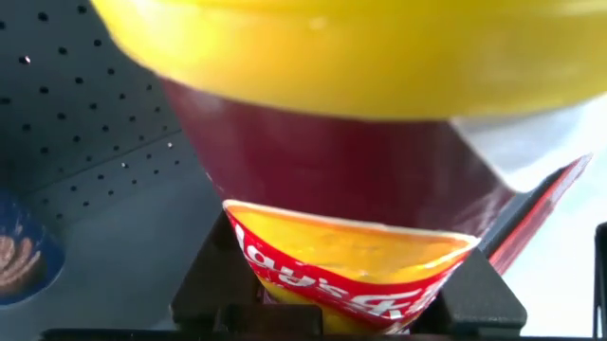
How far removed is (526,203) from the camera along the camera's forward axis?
345mm
